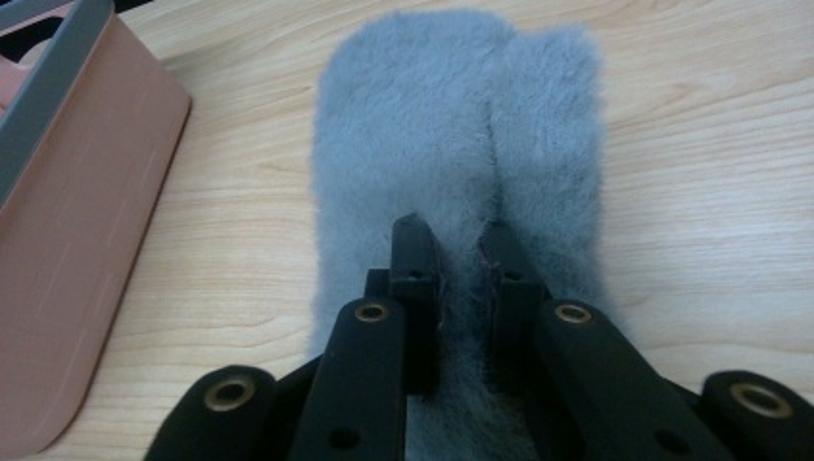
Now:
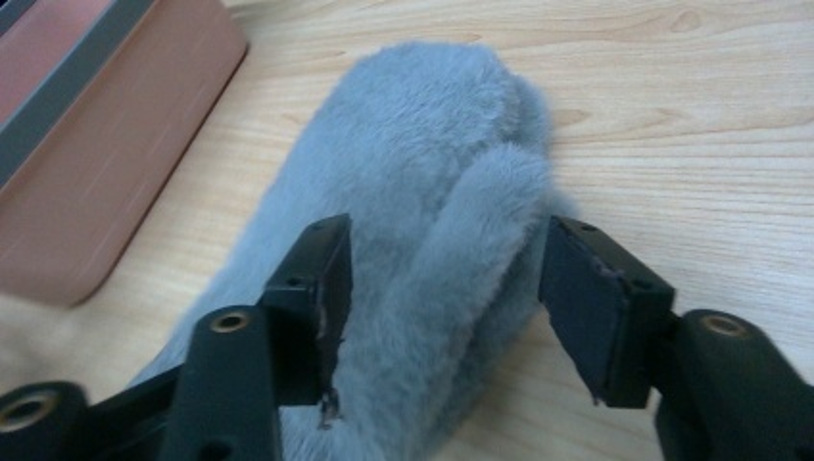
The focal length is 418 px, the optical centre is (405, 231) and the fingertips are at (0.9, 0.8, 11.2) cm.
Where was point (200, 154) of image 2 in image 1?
[168, 228]
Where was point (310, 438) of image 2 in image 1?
out of view
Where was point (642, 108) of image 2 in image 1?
[657, 87]
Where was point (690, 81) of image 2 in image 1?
[692, 54]
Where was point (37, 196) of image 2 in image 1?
out of view
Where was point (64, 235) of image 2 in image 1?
[22, 363]
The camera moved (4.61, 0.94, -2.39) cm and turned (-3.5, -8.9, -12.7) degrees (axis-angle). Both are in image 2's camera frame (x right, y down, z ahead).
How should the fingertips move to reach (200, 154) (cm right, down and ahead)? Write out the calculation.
In image 1: (168, 228)
Lens distortion: small
Corrected for the turn = (168, 228) rotated by (3.5, 8.9, 12.7) degrees = (255, 162)
Shift in x = 255 - 200 = 55 px
Pixels from centre = 255 - 405 = -150 px
Depth = (focal length * move right - pixels from centre * move ahead) / shift = (418 * 4.61 - (-150) * (-2.39)) / 55 = (1926.98 - 358.5) / 55 = 1568.48 / 55 = 28.5 cm
Right of the camera = (x - centre x) * depth / focal length = (200 - 405) * 28.5 / 418 = -14.0 cm
Down from the camera = (y - centre y) * depth / focal length = (154 - 231) * 28.5 / 418 = -5.2 cm
From the fingertips = (right, down, depth) - fingertips = (-14.0, -5.2, 28.5) - (0.9, 0.8, 11.2) = (-14.9, -6.0, 17.3) cm
Between the fingers? no
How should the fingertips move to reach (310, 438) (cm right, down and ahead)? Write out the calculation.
In image 1: out of view, so can't triangulate
Depth: about 11.1 cm
Right of the camera = (x - centre x) * depth / focal length = (310 - 405) * 11.1 / 418 = -2.5 cm
Down from the camera = (y - centre y) * depth / focal length = (438 - 231) * 11.1 / 418 = 5.5 cm
From the fingertips = (right, down, depth) - fingertips = (-2.5, 5.5, 11.1) - (0.9, 0.8, 11.2) = (-3.4, 4.7, -0.1) cm
Between the fingers? no
